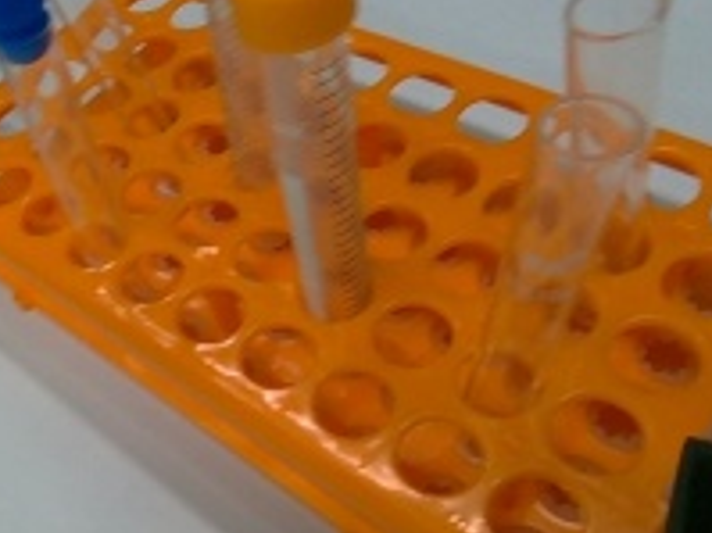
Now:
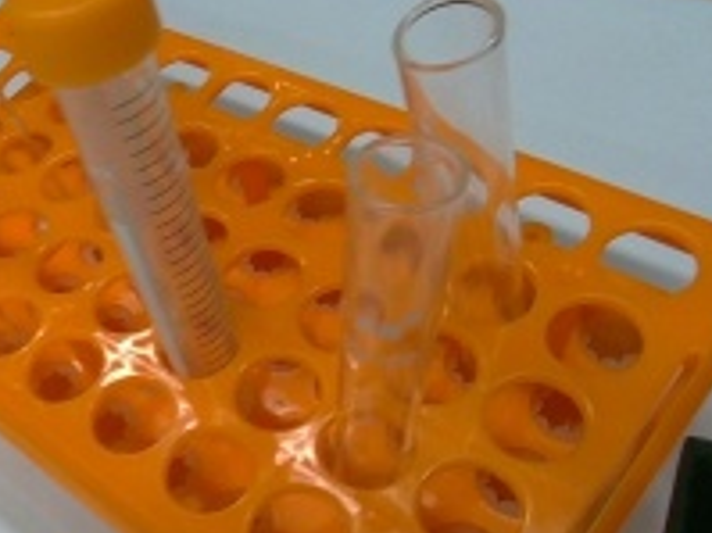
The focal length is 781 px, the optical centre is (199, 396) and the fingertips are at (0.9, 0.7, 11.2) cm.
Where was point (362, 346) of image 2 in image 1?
[524, 284]
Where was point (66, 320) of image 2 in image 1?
[208, 271]
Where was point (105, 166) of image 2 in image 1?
[295, 124]
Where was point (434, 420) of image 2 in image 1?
[561, 358]
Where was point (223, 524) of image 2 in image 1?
[367, 450]
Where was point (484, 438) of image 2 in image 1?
[608, 374]
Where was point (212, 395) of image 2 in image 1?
[350, 337]
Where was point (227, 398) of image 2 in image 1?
[365, 340]
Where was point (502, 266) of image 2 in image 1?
[626, 221]
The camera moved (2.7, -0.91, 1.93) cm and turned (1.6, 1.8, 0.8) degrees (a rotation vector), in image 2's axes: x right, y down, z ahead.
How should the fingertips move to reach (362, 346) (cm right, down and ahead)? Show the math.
Same point in image 1: (524, 284)
Lens distortion: small
Without the rotation = (524, 284) rotated by (-1.6, -1.8, -0.8) degrees = (493, 303)
Shift in x = 493 - 362 = 131 px
Pixels from centre = 493 - 199 = 294 px
Depth = (focal length * move right - pixels from centre * move ahead) / shift = (781 * 2.7 - 294 * 1.93) / 131 = (2108.7 - 567.42) / 131 = 1541.28 / 131 = 11.8 cm
Right of the camera = (x - centre x) * depth / focal length = (362 - 199) * 11.8 / 781 = 2.5 cm
Down from the camera = (y - centre y) * depth / focal length = (346 - 396) * 11.8 / 781 = -0.8 cm
From the fingertips = (right, down, depth) - fingertips = (2.5, -0.8, 11.8) - (0.9, 0.7, 11.2) = (1.6, -1.5, 0.6) cm
Would the fingertips close on that exact spot? maybe
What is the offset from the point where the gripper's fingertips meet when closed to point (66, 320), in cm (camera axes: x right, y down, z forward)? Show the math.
Same point in image 1: (208, 271)
Lens distortion: small
Without the rotation = (208, 271) rotated by (-1.6, -1.8, -0.8) degrees = (182, 293)
Shift in x = 182 - 66 = 116 px
Pixels from centre = 182 - 199 = -17 px
Depth = (focal length * move right - pixels from centre * move ahead) / shift = (781 * 2.7 - (-17) * 1.93) / 116 = (2108.7 - (-32.81)) / 116 = 2141.51 / 116 = 18.5 cm
Right of the camera = (x - centre x) * depth / focal length = (66 - 199) * 18.5 / 781 = -3.2 cm
Down from the camera = (y - centre y) * depth / focal length = (320 - 396) * 18.5 / 781 = -1.8 cm
From the fingertips = (right, down, depth) - fingertips = (-3.2, -1.8, 18.5) - (0.9, 0.7, 11.2) = (-4.1, -2.5, 7.3) cm
Would the fingertips close on that exact spot? no
